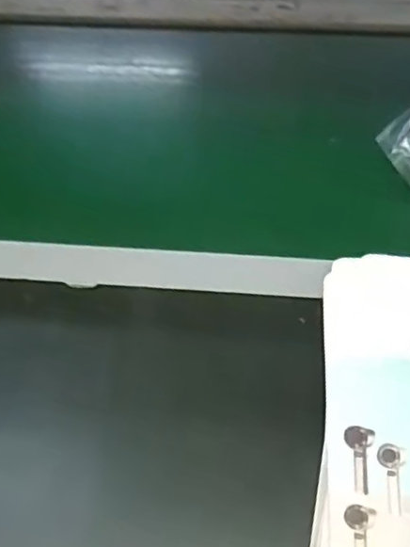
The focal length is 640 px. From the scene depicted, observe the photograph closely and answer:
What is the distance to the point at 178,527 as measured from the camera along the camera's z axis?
40.1cm

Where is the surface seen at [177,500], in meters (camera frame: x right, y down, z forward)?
(-0.019, 0.153, 0.413)

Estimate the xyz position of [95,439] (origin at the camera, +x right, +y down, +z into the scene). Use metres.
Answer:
(-0.076, 0.117, 0.441)

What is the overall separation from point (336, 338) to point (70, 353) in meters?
0.202

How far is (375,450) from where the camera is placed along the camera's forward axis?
37.2 centimetres

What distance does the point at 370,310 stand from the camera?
43.3 cm

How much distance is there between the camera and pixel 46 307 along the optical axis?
0.519 m

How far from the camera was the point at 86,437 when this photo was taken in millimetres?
443

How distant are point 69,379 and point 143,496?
0.111 m

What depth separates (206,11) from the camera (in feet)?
2.414

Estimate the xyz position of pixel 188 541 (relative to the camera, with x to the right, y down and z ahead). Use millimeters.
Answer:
(-11, 176, 396)

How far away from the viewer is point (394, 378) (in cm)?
39.9

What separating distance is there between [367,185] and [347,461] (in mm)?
301

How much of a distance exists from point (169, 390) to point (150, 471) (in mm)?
62

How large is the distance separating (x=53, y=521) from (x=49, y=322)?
0.538ft

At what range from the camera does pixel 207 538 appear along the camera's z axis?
0.397 metres

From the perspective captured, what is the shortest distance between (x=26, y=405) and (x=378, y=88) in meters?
0.585

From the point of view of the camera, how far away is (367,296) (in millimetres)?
440
